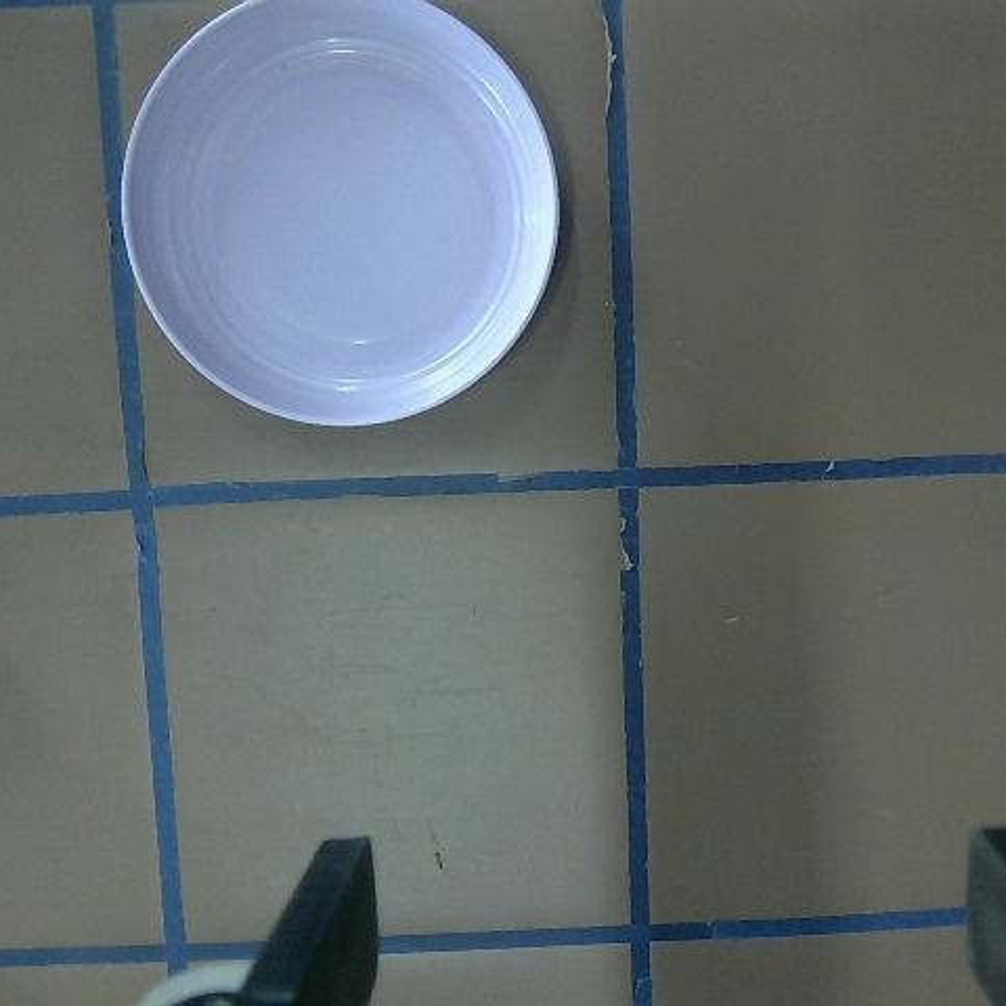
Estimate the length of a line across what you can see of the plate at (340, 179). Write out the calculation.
True size ≈ 20.0 cm
Edges: (124, 212), (556, 212)
Size in the image = 556 - 124 = 432 px
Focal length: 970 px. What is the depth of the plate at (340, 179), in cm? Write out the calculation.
Distance from the camera = focal length × true size / size in the image = 970 × 20.0 / 432 = 44.9 cm
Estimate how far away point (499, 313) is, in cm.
46.5
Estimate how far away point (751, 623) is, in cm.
49.7
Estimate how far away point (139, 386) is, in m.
0.480
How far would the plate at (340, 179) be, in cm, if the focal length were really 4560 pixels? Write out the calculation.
Distance from the camera = focal length × true size / size in the image = 4560 × 20.0 / 432 = 211.1 cm
